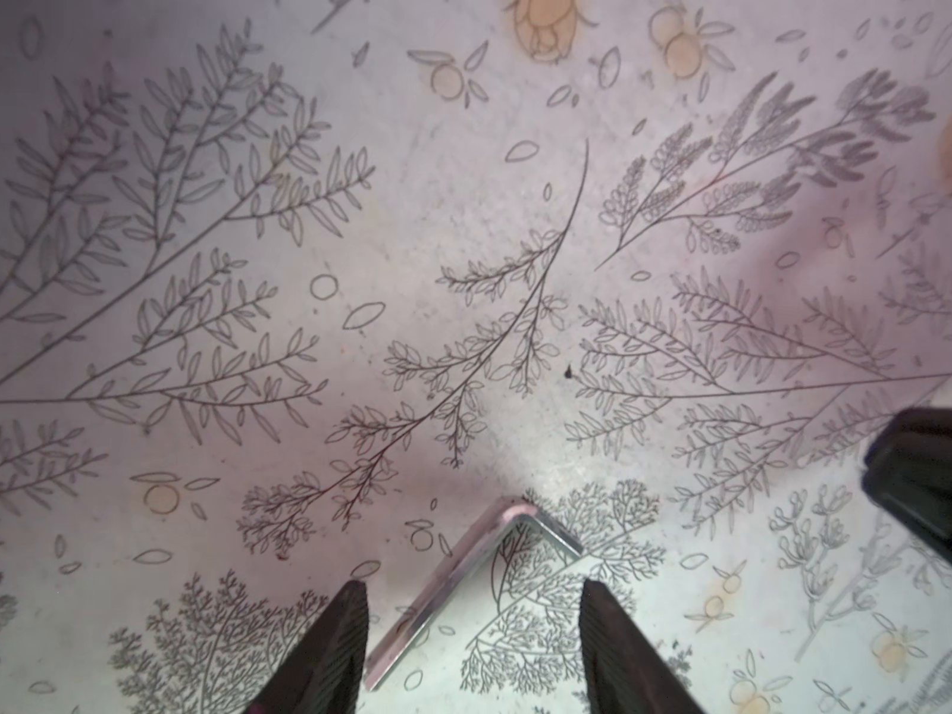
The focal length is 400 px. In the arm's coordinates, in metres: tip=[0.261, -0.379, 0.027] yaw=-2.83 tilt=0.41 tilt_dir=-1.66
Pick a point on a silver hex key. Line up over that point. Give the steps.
Silver hex key: at (446, 593)
Spot straight below the gripper: (461, 562)
Offset right in the image ≈ -0.005 m
Offset up in the image ≈ -0.009 m
Image right, in the arm's axes = (cos(yaw), sin(yaw)) = (cos(-2.83), sin(-2.83)) = (-0.952, -0.307)
Image up, in the arm's axes = (-sin(yaw), cos(yaw)) = (0.307, -0.952)
Move = offset right × image right + offset up × image up = -0.005 × (-0.952, -0.307) + (-0.009) × (0.307, -0.952) = (0.002, 0.010) m
Goal = tip + move = (0.261, -0.379) + (0.002, 0.010) = (0.263, -0.369) m
Length of the move = √(0.002² + 0.010²) = 0.010 m
Lined up already (within 0.02 m)? 0.010 < 0.02, so yes
